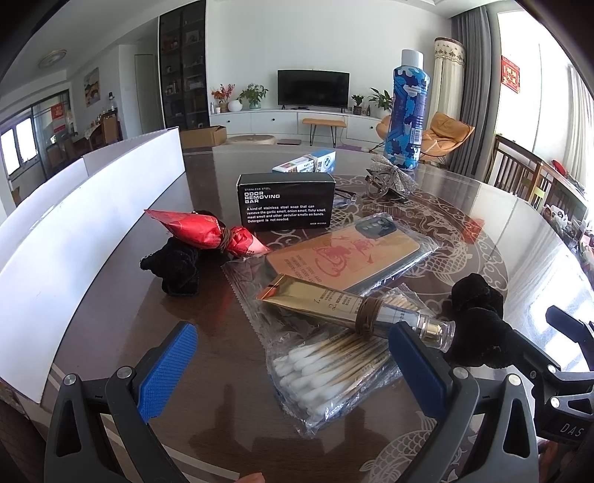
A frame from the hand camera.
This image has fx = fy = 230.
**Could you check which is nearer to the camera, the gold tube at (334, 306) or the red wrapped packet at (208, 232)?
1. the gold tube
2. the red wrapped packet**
1

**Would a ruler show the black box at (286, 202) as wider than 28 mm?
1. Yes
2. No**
1

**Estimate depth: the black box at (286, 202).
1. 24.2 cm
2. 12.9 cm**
1

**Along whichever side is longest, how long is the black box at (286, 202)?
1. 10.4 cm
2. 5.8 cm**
1

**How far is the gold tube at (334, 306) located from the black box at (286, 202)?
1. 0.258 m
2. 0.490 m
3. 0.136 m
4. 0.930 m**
3

